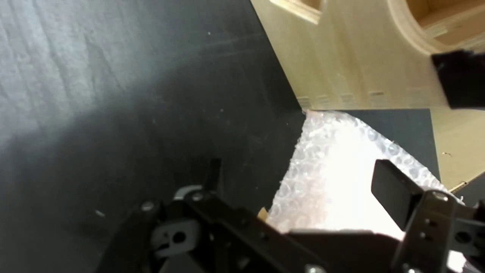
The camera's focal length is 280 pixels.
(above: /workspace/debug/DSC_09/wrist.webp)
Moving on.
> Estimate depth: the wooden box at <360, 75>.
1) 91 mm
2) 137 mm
2
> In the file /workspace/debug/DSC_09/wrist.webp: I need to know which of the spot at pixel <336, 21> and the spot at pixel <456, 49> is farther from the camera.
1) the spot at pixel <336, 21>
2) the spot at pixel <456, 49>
1
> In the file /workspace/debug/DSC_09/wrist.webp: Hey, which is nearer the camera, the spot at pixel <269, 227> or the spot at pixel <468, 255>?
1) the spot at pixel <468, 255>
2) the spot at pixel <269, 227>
2
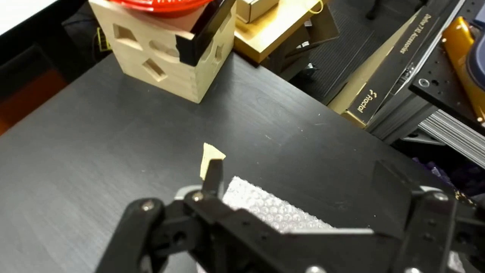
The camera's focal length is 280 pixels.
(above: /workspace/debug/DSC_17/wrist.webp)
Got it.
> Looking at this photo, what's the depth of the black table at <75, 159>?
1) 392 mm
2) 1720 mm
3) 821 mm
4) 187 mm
1
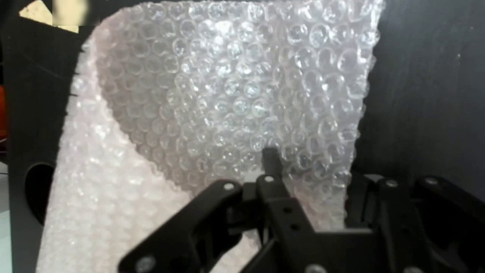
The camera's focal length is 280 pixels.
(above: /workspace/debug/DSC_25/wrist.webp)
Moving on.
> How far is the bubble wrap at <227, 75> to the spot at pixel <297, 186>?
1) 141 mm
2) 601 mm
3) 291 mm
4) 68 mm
4
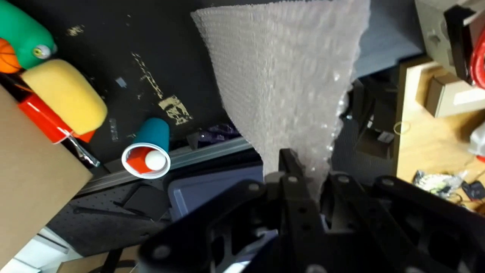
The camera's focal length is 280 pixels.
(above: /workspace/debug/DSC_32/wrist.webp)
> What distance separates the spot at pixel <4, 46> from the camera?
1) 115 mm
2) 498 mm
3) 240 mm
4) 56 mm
2
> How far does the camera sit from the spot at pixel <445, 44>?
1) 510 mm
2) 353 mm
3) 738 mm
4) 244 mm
1
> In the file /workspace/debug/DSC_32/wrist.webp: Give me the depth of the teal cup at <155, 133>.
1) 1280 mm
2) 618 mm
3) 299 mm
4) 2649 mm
2
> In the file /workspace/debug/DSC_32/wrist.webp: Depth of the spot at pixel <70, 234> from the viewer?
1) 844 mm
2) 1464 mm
1
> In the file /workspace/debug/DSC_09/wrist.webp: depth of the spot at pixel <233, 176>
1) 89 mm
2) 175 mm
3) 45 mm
2
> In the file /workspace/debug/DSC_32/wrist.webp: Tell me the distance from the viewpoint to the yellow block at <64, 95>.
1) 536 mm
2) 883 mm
1
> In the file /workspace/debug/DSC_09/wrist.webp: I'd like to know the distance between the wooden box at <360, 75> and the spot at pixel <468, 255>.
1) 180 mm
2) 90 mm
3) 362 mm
2
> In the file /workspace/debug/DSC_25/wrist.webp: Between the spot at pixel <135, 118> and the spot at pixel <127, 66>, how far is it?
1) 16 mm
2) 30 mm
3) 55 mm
2
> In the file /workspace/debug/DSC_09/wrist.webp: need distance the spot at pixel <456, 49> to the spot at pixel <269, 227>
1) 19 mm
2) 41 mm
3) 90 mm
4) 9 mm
3
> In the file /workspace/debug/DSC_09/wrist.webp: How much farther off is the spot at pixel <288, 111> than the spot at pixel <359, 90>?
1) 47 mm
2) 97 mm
1
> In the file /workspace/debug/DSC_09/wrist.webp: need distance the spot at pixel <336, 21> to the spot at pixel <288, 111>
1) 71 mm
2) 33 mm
1
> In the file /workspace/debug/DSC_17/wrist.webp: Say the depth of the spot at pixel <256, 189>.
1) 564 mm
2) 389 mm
2
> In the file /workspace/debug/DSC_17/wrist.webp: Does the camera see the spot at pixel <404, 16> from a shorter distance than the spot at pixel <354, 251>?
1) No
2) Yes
1
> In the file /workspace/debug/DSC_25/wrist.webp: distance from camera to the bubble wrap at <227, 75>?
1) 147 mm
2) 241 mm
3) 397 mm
1
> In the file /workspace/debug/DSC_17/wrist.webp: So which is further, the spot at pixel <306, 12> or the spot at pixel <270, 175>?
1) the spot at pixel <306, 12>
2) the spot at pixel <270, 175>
1
